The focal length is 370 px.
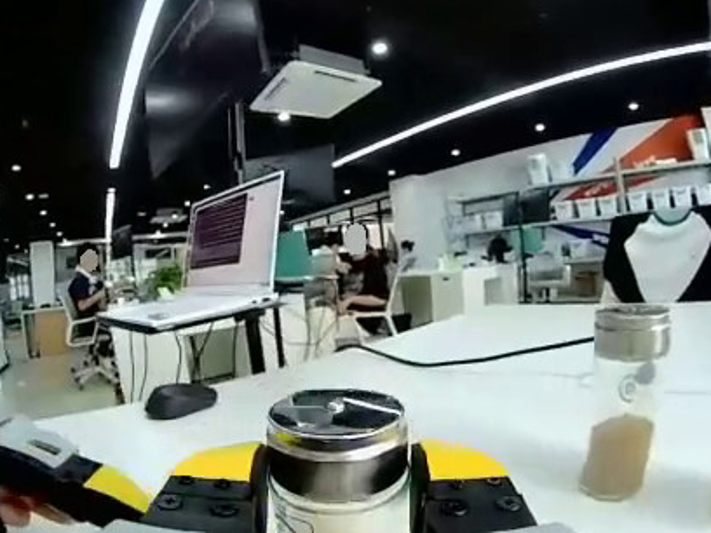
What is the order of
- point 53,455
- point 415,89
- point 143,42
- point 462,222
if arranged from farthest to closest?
point 462,222 → point 415,89 → point 143,42 → point 53,455

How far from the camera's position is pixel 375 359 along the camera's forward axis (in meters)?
0.613

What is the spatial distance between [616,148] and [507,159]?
5.635 feet

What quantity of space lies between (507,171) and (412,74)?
7.808ft

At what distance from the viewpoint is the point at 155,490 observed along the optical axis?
0.729ft

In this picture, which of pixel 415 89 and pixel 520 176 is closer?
pixel 415 89

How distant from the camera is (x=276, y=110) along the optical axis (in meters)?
3.311

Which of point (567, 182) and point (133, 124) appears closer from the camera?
point (133, 124)

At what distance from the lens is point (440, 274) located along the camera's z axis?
3434mm

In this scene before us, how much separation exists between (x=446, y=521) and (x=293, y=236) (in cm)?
189.7

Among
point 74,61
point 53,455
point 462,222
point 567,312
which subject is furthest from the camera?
point 462,222

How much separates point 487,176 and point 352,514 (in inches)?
227.15

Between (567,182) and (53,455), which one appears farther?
(567,182)

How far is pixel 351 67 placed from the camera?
2.844 m

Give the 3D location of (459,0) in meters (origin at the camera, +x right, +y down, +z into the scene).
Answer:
(0.877, -2.200, 2.379)

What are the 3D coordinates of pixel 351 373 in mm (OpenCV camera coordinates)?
(-6, 163, 547)

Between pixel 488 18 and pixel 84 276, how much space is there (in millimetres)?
4511

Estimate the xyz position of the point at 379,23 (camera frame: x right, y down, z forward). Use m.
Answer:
(0.226, -2.122, 2.708)

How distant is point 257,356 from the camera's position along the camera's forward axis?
0.811 metres

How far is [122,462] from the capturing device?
0.851 feet

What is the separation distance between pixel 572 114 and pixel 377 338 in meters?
4.353

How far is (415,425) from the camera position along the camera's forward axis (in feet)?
1.113

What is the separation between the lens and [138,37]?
1.731 metres
